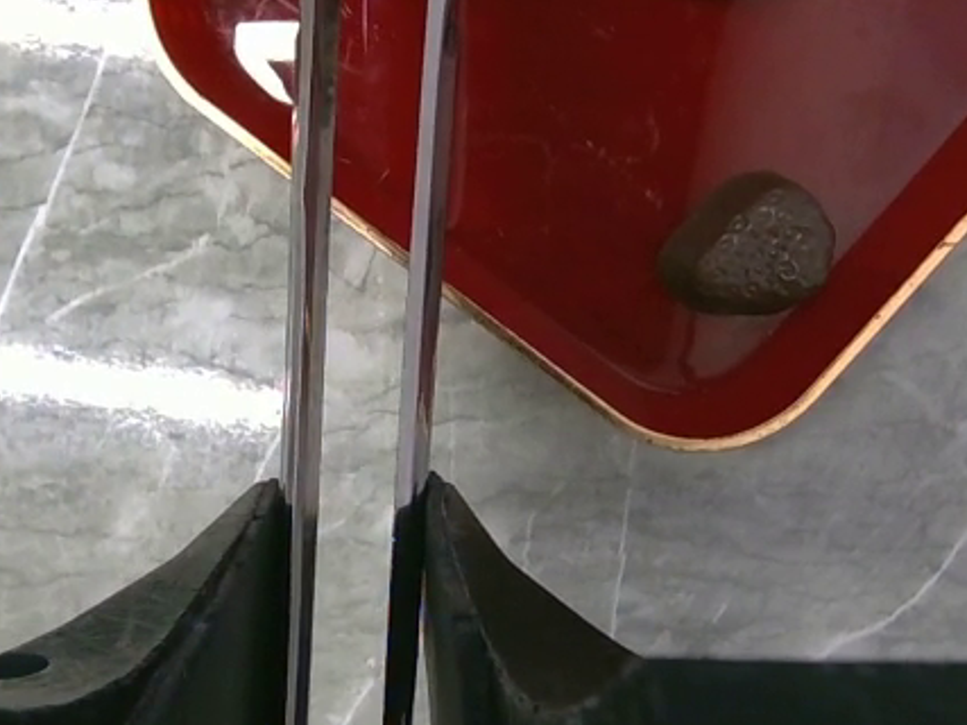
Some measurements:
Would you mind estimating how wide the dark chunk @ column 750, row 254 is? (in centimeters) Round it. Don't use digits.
Three centimetres
